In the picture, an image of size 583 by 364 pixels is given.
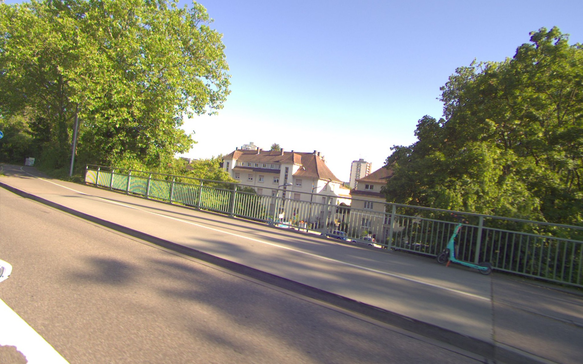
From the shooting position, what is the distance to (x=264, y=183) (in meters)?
67.6

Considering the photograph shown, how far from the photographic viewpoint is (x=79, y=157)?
24.3m

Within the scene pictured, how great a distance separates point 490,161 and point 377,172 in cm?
4982

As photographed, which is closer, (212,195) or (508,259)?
(508,259)

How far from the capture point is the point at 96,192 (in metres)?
16.3

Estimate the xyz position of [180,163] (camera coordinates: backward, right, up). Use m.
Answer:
(-23.31, -8.72, 1.99)

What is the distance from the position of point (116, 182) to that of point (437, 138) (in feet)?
61.8

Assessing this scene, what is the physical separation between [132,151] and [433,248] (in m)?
18.8

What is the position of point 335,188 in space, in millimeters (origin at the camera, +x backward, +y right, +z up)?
(-67122, 9439, 280)

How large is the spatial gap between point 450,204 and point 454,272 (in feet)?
8.42

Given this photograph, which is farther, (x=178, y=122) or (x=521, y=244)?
(x=178, y=122)

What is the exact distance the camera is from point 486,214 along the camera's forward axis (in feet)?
27.5

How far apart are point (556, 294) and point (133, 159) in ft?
71.6

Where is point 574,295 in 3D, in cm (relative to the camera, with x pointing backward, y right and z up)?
(-610, 573, -207)

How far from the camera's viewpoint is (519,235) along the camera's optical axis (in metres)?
6.97

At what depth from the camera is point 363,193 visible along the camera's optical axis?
55670 millimetres

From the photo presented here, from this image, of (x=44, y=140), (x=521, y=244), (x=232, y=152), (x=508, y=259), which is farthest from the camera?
(x=232, y=152)

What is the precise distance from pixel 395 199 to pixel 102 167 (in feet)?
57.7

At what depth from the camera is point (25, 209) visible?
30.3 feet

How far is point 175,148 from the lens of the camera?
2009 centimetres

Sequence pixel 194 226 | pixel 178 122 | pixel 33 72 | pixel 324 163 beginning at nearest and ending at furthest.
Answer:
pixel 194 226, pixel 178 122, pixel 33 72, pixel 324 163

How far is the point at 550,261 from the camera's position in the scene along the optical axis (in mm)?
7099

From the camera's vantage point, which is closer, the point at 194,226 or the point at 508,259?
the point at 508,259
